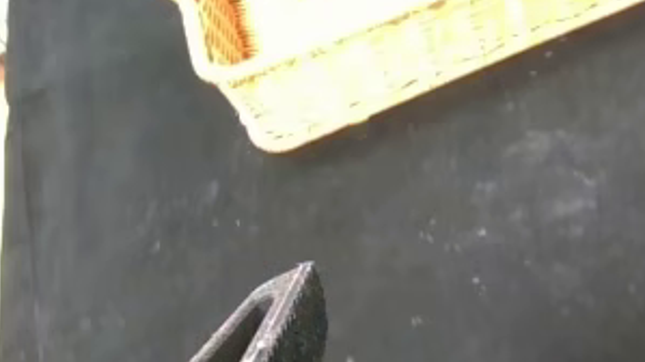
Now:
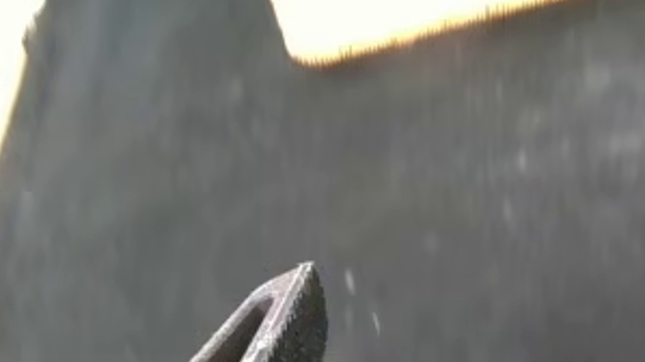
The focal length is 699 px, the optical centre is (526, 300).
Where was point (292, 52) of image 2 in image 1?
[257, 144]
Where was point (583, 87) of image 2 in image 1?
[526, 152]
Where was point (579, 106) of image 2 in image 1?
[525, 172]
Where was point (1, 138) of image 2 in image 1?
[0, 259]
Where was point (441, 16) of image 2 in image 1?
[389, 96]
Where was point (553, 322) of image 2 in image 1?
out of view
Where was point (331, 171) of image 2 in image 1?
[313, 258]
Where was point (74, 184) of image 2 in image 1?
[79, 296]
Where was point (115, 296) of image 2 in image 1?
out of view
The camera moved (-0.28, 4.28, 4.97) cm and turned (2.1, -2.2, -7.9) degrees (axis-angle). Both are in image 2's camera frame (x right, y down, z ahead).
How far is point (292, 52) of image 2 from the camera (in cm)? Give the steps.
Same point in image 1: (257, 144)
Lens distortion: small
Corrected for the turn = (257, 144) rotated by (-2.1, 2.2, 7.9) degrees = (311, 140)
Shift in y = 140 - 52 = 88 px
Pixels from centre = 140 - 300 = -160 px
Depth = (focal length · move down - pixels from centre · move ahead) / shift = (699 · 4.28 - (-160) · 4.97) / 88 = (2991.72 - (-795.2)) / 88 = 3786.92 / 88 = 43.0 cm
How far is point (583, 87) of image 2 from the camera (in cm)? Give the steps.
Same point in image 1: (526, 152)
Lens distortion: small
Corrected for the turn = (526, 152) rotated by (-2.1, 2.2, 7.9) degrees = (571, 182)
Shift in y = 182 - 87 = 95 px
Pixels from centre = 182 - 300 = -118 px
Depth = (focal length · move down - pixels from centre · move ahead) / shift = (699 · 4.28 - (-118) · 4.97) / 95 = (2991.72 - (-586.46)) / 95 = 3578.18 / 95 = 37.7 cm
